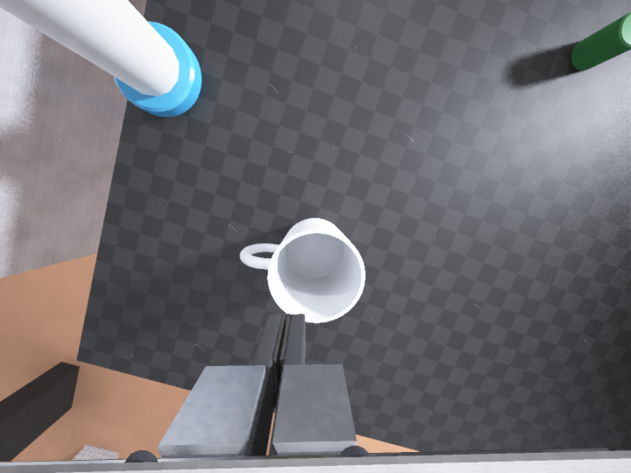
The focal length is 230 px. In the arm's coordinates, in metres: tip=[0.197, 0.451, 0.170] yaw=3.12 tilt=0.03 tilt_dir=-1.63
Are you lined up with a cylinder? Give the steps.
Cylinder: pixel (603, 44)
Where the gripper would land: (302, 242)
Gap right in the image ≈ 0.325 m
Gap up in the image ≈ 0.218 m
Image right, in the arm's axes = (cos(yaw), sin(yaw)) = (cos(3.12), sin(3.12)) = (-1.000, 0.022)
Image up, in the arm's axes = (-sin(yaw), cos(yaw)) = (-0.022, -1.000)
Move = gap right × image right + gap up × image up = 0.325 × (-1.000, 0.022) + 0.218 × (-0.022, -1.000) = (-0.330, -0.211) m
New position = tip + move = (0.197, 0.451) + (-0.330, -0.211) = (-0.133, 0.240) m
Length of the move = √((-0.330)² + (-0.211)²) = 0.392 m
Lined up (within 0.02 m)? 0.392 ≥ 0.02, so no
